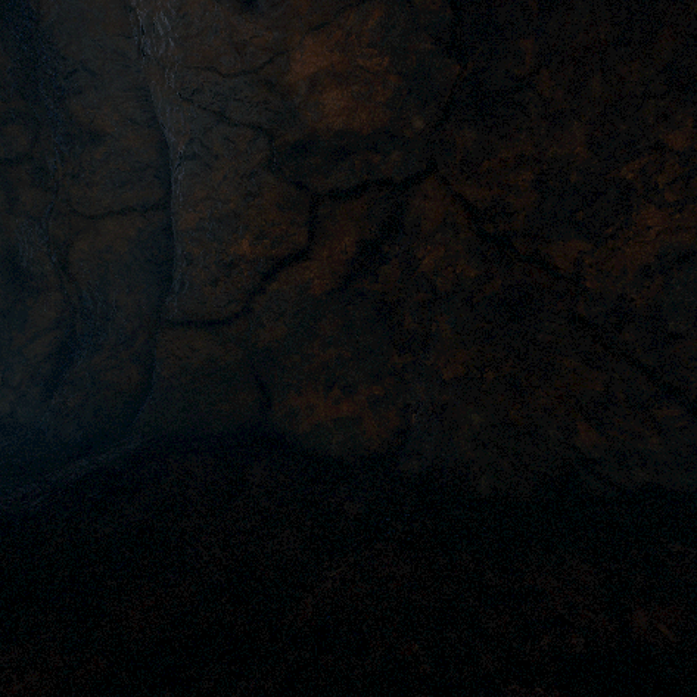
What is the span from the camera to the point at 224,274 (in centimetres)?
475

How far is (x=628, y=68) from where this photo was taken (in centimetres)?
336

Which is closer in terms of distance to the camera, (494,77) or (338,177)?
(494,77)

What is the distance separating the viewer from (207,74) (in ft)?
14.7

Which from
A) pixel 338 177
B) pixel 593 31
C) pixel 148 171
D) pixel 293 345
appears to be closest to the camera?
pixel 593 31

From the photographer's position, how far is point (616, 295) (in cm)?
383

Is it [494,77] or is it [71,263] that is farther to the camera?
[71,263]

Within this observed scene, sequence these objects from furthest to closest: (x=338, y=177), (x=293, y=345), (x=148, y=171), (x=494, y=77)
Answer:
1. (x=148, y=171)
2. (x=293, y=345)
3. (x=338, y=177)
4. (x=494, y=77)

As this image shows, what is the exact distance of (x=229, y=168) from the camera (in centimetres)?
465

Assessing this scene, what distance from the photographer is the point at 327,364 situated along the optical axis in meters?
4.51

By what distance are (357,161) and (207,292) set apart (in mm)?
1997

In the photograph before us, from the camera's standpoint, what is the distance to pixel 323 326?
458 cm

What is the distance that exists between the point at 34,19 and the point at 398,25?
3.74 metres

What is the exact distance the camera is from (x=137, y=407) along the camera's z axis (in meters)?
4.92

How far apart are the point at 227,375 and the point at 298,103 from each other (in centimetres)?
267

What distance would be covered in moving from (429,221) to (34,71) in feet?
15.4

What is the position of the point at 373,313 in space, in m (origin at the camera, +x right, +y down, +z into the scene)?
(0.24, -0.34, 4.41)

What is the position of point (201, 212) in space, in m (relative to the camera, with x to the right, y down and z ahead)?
(-1.51, -1.40, 4.85)

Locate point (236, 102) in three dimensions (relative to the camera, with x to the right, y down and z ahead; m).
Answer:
(-1.07, -2.36, 4.46)

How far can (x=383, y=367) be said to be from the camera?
14.2 ft

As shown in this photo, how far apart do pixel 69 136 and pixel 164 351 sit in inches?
107

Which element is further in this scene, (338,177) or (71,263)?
(71,263)

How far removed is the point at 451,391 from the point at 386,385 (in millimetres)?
737
